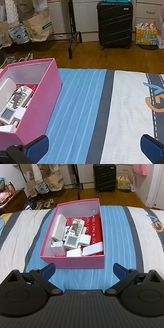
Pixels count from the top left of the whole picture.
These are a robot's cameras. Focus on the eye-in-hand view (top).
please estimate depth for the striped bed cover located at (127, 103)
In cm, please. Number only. 43.2
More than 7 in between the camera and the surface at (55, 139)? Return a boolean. true
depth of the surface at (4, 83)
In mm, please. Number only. 501
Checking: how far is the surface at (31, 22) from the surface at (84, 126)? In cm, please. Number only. 141.5
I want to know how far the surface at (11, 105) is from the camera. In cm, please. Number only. 43.1
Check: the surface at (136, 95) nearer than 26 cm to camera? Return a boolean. false
